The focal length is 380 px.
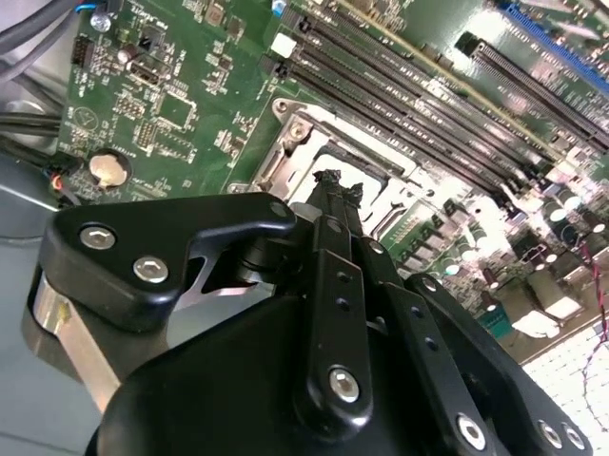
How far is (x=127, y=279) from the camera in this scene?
68 mm

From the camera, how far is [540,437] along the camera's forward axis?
7.4 centimetres

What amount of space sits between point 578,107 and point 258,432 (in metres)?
0.203

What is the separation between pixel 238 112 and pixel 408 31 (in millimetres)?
87

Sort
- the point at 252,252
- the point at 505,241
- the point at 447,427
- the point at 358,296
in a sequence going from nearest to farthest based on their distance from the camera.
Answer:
the point at 447,427, the point at 358,296, the point at 252,252, the point at 505,241

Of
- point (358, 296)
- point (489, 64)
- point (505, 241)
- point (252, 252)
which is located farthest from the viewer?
point (505, 241)

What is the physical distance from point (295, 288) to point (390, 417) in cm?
4.0

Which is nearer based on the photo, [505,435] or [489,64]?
[505,435]

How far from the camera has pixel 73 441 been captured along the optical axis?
151 mm

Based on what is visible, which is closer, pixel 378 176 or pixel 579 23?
pixel 579 23

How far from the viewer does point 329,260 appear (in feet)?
0.316

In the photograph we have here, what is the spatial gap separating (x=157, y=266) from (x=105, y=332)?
0.58 inches

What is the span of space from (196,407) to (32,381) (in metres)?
0.147

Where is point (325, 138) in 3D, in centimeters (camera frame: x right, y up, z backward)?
(1.1, 4.4, -18.7)

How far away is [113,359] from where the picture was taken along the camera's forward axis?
0.064 metres

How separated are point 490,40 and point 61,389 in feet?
0.787

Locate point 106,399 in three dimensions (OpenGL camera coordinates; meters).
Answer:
(-0.034, -0.030, -0.064)

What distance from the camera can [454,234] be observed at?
0.742ft

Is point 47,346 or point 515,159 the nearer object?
point 47,346

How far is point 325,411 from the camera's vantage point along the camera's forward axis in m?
0.058

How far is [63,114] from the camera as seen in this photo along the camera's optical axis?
0.636 feet

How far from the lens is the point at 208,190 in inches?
8.53

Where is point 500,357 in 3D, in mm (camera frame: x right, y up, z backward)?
(51, -34, -96)
